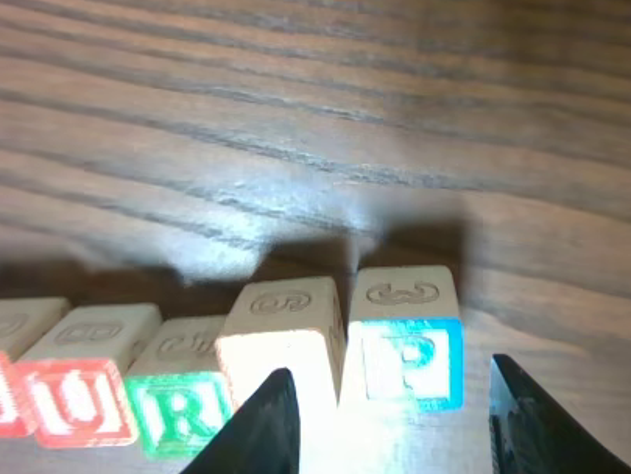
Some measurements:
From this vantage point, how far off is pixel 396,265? 15.9 cm
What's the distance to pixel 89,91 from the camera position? 15.1 cm
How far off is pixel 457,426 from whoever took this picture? 18.0 cm
